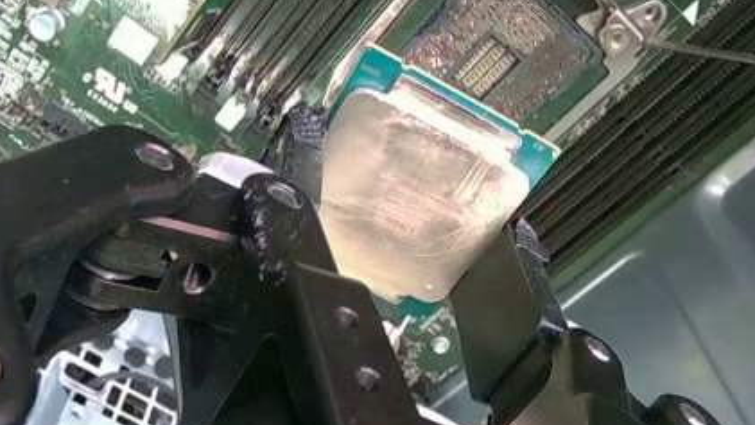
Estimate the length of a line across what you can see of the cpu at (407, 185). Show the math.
Real size ≈ 4.1 cm
Opposite edges: (326, 137), (493, 235)
Size in pixels = √((493 − 326)² + (235 − 137)²) = 194 px
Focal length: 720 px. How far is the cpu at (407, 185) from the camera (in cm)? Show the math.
Depth = focal length × real size / size in pixels = 720 × 4.1 / 194 = 15.2 cm
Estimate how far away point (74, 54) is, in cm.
23.7
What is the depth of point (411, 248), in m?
0.152
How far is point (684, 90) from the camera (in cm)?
23.5
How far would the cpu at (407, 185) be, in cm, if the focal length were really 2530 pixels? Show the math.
Depth = focal length × real size / size in pixels = 2530 × 4.1 / 194 = 53.5 cm
